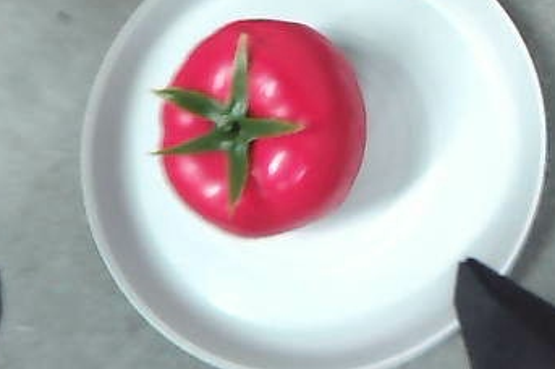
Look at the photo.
[request] I need to line up with the plate at x=458, y=47. How far sideways in centimetres?
[reply] right: 9.1
[request] What's the distance from my viewpoint to the plate at x=458, y=47 in centimetres? Digits only.
[reply] 29.1
